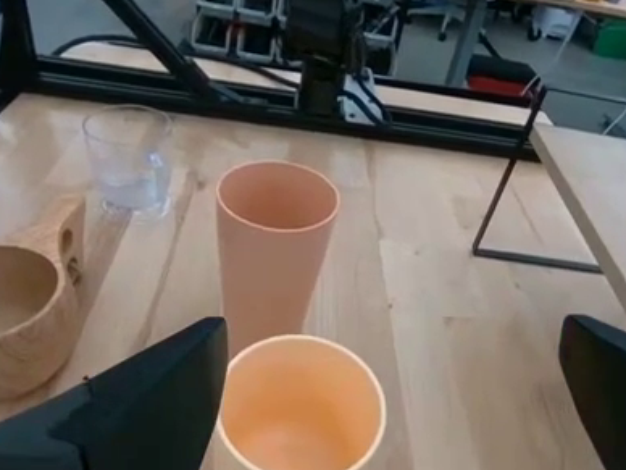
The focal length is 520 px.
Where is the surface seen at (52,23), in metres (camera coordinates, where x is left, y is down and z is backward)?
(1.391, -1.130, -2.884)

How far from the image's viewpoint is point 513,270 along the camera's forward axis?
511 millimetres

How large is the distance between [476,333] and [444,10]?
419.0 centimetres

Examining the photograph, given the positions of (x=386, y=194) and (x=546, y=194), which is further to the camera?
(x=546, y=194)

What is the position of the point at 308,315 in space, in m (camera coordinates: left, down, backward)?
(0.003, 0.066, -0.425)

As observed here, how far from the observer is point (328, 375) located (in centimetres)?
29.4

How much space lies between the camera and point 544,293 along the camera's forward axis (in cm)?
49.0

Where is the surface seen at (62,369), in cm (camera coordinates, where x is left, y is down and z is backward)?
(16.8, 9.0, -35.6)

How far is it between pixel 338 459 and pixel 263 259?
5.07 inches

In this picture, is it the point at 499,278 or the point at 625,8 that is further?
the point at 625,8

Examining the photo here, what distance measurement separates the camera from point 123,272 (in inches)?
17.18

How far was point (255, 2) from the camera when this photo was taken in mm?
2169

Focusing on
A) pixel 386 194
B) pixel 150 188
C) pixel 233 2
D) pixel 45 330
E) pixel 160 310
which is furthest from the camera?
pixel 233 2

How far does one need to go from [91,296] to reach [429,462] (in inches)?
11.00

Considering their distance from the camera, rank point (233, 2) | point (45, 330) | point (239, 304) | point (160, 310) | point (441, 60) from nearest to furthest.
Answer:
point (45, 330) → point (239, 304) → point (160, 310) → point (233, 2) → point (441, 60)

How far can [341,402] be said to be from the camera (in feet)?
0.974

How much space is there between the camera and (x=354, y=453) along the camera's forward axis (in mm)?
291

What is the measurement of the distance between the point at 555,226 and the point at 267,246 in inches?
16.30

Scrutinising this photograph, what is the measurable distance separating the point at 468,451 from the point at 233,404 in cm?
17.4

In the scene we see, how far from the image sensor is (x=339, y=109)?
2.228 feet

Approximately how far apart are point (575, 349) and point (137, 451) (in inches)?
3.12

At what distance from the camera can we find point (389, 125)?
685 mm

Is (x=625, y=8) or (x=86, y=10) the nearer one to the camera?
(x=625, y=8)
